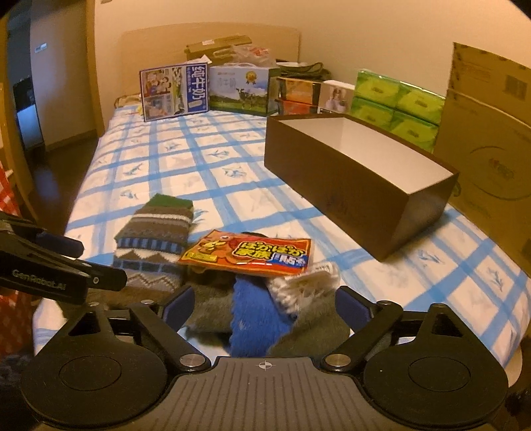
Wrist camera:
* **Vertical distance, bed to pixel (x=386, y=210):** 7.9 centimeters
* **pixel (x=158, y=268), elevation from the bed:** 4.0 centimeters
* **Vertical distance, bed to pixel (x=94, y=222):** 0.0 centimeters
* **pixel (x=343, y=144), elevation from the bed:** 3.0 centimeters
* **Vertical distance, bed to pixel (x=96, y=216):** 0.0 centimeters
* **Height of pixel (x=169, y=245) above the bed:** 4.8 centimeters
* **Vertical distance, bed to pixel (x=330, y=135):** 5.3 centimeters
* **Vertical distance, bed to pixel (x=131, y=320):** 16.8 centimeters
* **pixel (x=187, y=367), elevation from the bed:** 18.4 centimeters
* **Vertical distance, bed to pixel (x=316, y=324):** 5.3 centimeters
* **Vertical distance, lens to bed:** 24.6 centimeters
